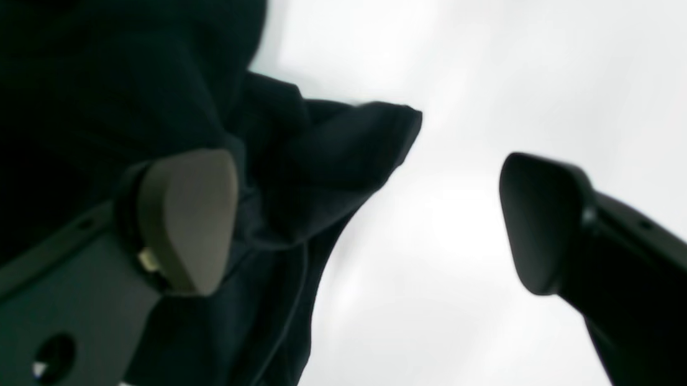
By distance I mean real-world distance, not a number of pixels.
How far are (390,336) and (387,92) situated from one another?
17.5 centimetres

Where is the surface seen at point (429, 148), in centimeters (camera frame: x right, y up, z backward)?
(6.0, 3.1, -23.2)

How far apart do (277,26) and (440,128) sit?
126 mm

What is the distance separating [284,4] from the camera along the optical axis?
8.72 inches

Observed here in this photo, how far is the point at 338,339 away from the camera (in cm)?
24.9

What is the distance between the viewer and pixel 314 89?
8.89 inches

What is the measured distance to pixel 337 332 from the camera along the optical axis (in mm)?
248

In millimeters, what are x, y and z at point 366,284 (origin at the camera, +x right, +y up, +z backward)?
(17, -66, -245)

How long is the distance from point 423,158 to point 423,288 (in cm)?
9.4

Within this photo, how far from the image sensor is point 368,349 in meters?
0.251

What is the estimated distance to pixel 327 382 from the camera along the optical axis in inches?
9.90

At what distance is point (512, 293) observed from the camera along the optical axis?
0.795 feet

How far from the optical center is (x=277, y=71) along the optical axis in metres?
0.224

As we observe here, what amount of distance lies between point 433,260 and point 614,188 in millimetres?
146

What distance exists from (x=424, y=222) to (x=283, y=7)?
0.561ft

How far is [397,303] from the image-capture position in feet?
0.808

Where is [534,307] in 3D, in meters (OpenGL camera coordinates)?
(0.142, -0.085, -0.245)
